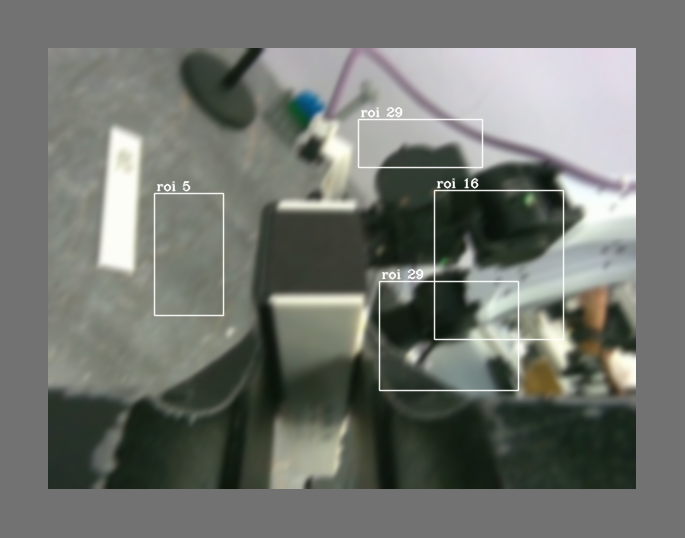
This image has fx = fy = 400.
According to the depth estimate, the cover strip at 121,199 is 0.34 m from the camera.
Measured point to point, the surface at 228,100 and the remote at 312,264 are 0.51 m apart.
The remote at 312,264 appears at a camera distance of 0.08 m.
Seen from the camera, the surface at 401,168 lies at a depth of 0.31 m.
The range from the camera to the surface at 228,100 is 0.52 m.
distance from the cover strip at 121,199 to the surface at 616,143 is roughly 0.75 m
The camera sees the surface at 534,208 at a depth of 0.33 m.
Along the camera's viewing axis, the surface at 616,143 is 0.68 m out.
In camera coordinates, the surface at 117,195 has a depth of 0.34 m.
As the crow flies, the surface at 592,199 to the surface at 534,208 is 0.06 m.
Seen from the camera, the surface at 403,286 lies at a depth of 0.74 m.
